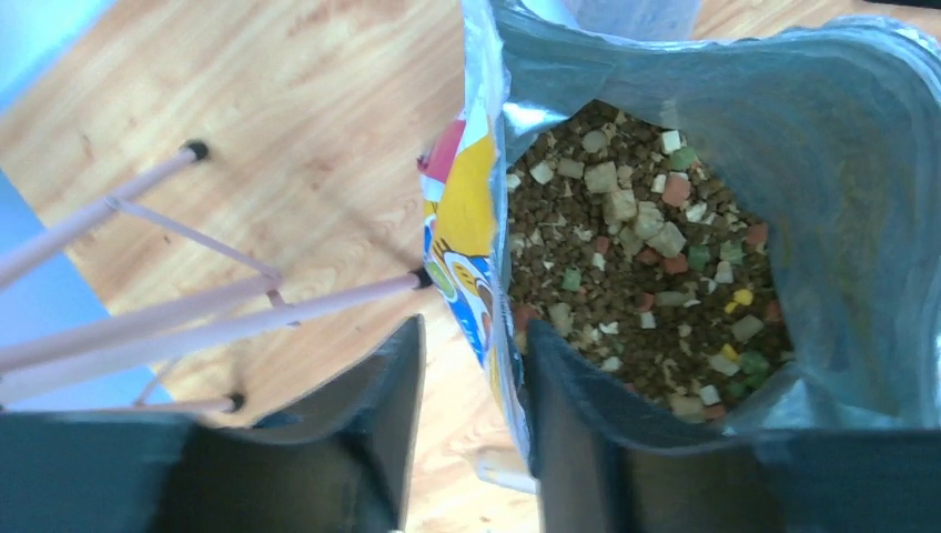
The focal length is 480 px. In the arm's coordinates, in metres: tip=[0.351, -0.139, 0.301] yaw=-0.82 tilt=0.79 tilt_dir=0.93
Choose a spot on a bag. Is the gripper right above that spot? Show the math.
Bag: pixel (801, 108)
Where the gripper would land: (517, 272)
Gap right in the image ≈ 0.112 m
Gap up in the image ≈ 0.076 m
Image right, in the arm's axes = (cos(yaw), sin(yaw)) = (cos(-0.82), sin(-0.82)) = (0.682, -0.731)
Image up, in the arm's axes = (-sin(yaw), cos(yaw)) = (0.731, 0.682)
Move = gap right × image right + gap up × image up = 0.112 × (0.682, -0.731) + 0.076 × (0.731, 0.682) = (0.132, -0.030) m
Target = tip + move = (0.351, -0.139) + (0.132, -0.030) = (0.483, -0.169) m
Distance to move = √(0.132² + (-0.030)²) = 0.135 m
Lined up (within 0.02 m)? 0.135 ≥ 0.02, so no
